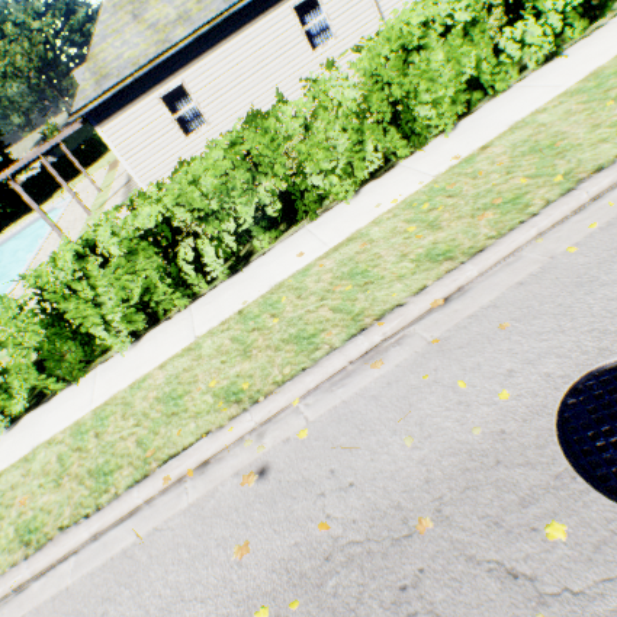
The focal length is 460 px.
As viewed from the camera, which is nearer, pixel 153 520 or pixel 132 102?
pixel 153 520

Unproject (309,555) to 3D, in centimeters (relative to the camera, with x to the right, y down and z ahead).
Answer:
(0, 175, 341)

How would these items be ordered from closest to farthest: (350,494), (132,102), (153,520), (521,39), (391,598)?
1. (391,598)
2. (350,494)
3. (153,520)
4. (521,39)
5. (132,102)

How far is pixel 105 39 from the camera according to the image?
1383cm

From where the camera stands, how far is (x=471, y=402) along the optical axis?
3.69m

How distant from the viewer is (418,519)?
322 cm

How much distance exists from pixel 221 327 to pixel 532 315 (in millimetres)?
3801

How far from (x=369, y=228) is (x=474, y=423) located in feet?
11.0

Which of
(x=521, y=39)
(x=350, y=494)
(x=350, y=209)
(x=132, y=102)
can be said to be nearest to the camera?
(x=350, y=494)

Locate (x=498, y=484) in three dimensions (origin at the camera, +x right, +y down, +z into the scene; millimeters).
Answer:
(1223, 1129, 3145)

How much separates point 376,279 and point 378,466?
7.45 ft

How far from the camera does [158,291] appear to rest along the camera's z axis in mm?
7033

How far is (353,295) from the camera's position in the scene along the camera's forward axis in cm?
531

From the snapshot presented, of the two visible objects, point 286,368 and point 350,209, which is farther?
point 350,209

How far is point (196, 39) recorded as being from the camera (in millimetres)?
13608

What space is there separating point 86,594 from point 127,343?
3.64 metres

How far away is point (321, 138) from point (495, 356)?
13.6 feet

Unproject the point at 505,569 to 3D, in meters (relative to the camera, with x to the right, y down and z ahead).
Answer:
(1.11, 1.47, 2.78)

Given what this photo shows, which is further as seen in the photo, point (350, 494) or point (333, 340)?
point (333, 340)

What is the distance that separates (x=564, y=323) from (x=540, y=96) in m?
4.45

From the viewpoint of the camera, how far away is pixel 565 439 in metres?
3.15

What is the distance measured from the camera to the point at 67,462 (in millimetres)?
5658

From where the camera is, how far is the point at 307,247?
6.79 m
